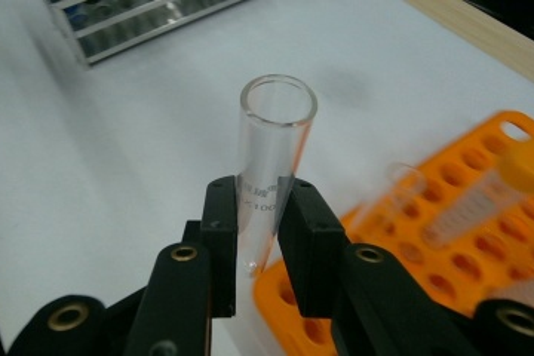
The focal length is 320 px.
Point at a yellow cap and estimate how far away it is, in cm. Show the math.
Pixel: (519, 163)
Edge pixels: (518, 144), (518, 189)
Apparent span = 189 - 144 = 45 px
True span ≈ 1.7 cm
Distance from the camera = focal length × true span / apparent span = 320 × 1.7 / 45 = 12.1 cm
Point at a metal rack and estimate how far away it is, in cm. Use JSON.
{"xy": [104, 25], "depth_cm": 30.5}
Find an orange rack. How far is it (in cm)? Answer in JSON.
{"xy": [490, 258], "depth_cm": 18.6}
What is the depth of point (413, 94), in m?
0.309
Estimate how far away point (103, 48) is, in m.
0.324
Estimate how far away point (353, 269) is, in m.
0.063
